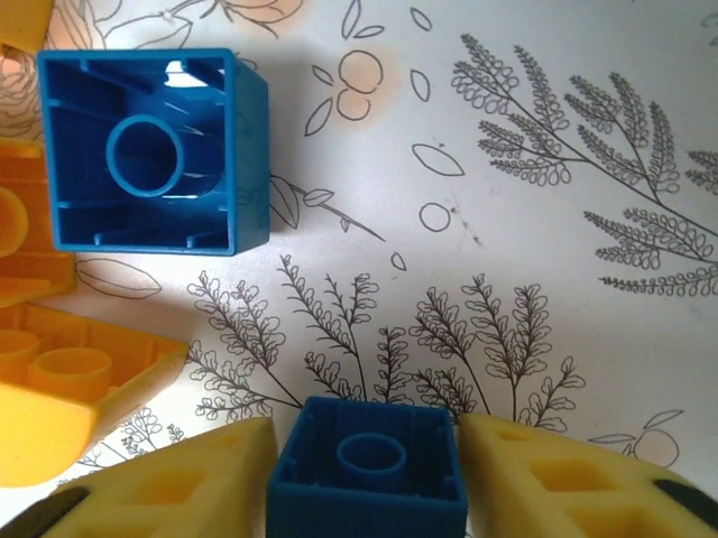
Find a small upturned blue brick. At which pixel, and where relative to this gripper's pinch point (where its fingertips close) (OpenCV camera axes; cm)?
[361,476], offset (-0.1, 0.0, -1.9)

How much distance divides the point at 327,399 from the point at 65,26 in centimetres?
9.4

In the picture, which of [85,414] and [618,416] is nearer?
[85,414]

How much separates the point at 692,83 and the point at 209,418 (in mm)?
122

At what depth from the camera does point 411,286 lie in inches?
3.63

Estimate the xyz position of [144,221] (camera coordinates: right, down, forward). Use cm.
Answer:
(-4.6, -1.0, 9.1)

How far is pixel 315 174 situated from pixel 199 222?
27 mm

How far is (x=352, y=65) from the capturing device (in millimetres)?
86

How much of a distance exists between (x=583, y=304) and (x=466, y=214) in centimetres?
3.1

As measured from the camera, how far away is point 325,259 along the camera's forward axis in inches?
3.66

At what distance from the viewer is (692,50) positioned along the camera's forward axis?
80mm

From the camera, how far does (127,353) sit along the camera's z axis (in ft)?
0.305

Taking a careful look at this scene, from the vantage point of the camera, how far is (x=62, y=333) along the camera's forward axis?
95 millimetres

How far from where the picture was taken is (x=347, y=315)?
0.094m

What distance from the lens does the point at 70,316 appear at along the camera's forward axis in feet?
0.317

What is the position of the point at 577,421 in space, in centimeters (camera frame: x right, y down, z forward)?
(4.6, 3.3, 9.4)
